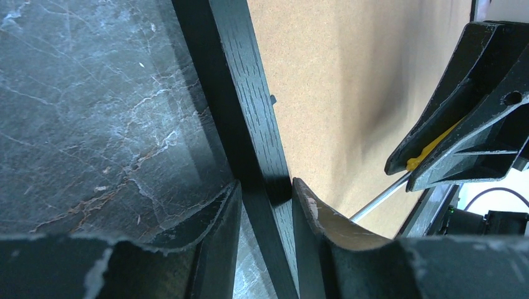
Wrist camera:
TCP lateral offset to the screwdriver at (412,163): right by 0.10 metres
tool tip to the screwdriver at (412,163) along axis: 0.03 metres
